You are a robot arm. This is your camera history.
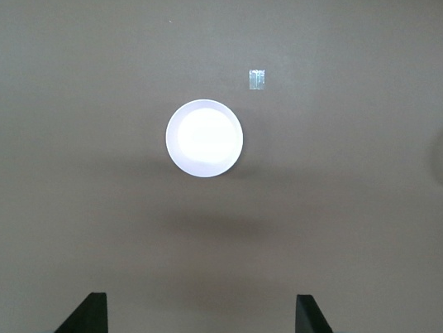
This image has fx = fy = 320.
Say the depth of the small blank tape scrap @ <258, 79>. approx. 20.7 in
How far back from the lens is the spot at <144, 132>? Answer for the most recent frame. approx. 21.7 in
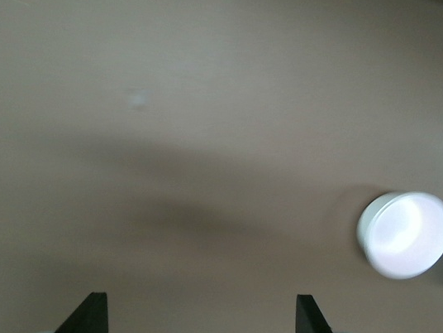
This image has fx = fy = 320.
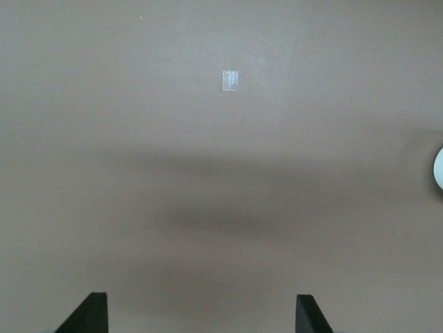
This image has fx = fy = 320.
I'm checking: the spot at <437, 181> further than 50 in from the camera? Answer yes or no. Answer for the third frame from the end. no
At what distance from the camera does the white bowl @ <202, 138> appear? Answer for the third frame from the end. approx. 21.4 in
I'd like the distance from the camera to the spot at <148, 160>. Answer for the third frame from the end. approx. 22.1 in
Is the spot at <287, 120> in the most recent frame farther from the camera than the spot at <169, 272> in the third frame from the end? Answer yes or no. no
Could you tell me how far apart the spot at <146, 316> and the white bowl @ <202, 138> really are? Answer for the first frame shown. approx. 14.5 in
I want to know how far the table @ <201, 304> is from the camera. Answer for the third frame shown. approx. 23.1 in
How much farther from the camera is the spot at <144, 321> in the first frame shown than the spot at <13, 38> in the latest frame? 4.6 in
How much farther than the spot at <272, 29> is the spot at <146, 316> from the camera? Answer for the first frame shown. approx. 4.2 in
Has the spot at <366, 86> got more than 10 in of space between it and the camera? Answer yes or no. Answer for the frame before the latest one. yes
